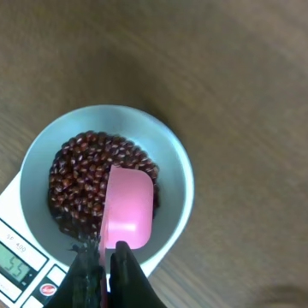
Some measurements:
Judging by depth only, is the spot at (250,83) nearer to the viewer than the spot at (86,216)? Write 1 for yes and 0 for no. 0
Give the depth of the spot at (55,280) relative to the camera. about 24.1 centimetres
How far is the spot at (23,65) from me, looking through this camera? about 27.6 centimetres
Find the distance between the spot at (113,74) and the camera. about 28.9 centimetres
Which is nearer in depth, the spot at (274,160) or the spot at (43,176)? the spot at (43,176)
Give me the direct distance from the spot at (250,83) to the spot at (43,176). about 23.1 centimetres
